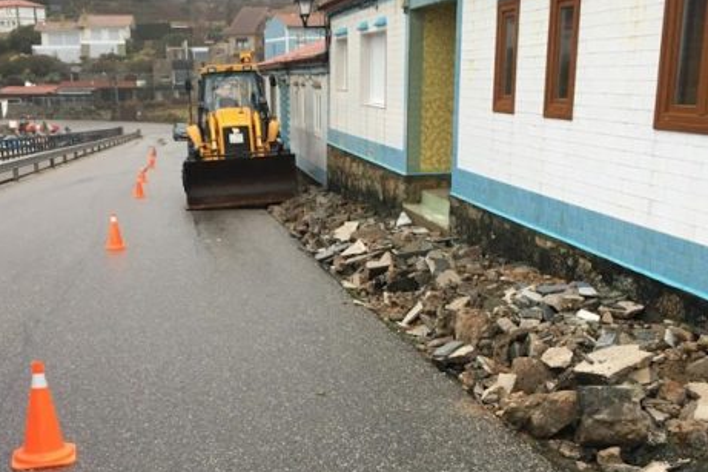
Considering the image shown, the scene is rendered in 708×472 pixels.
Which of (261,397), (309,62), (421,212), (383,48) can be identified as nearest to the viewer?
(261,397)

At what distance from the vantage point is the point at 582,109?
29.1 ft

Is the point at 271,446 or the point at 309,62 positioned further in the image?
the point at 309,62

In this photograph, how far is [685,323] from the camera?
7.03 m

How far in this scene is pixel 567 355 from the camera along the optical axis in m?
6.41

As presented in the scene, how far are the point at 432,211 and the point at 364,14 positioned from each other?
548 centimetres

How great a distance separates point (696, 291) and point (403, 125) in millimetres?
8487

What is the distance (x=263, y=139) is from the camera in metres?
20.3

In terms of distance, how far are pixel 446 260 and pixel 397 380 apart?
160 inches

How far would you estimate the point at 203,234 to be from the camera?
1531cm

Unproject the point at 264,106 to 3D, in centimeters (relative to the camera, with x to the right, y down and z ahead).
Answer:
(-222, -320, 2094)

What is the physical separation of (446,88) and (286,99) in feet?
51.4

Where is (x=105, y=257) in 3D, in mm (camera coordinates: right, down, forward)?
(-3886, 334, 12922)

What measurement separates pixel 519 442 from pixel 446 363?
1.70 metres

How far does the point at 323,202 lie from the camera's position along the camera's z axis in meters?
18.7

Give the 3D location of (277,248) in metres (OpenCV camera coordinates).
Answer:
(-1.27, 0.20, 13.85)

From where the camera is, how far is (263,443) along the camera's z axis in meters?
5.47

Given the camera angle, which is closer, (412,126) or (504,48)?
(504,48)

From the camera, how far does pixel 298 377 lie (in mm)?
6886

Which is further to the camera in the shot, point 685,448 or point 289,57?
point 289,57

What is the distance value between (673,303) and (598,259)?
1.32 metres

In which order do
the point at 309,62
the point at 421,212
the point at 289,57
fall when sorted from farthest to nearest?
the point at 289,57
the point at 309,62
the point at 421,212

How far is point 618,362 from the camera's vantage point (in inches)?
240
